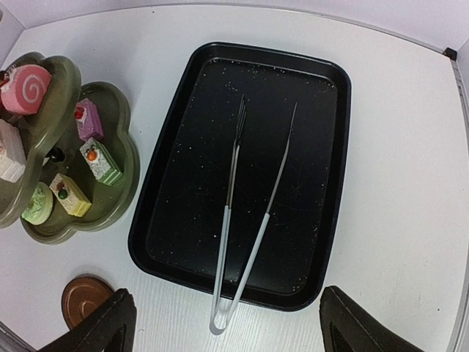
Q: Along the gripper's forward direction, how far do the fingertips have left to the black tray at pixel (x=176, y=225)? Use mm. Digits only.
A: 194
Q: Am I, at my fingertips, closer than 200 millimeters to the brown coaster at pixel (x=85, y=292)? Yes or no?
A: no
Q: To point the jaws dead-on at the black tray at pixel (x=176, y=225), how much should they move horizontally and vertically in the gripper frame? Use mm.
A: 64 to the left / 107 down
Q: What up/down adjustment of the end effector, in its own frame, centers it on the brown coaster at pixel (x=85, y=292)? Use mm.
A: 191 down
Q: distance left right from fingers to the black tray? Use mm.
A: 64 to the left
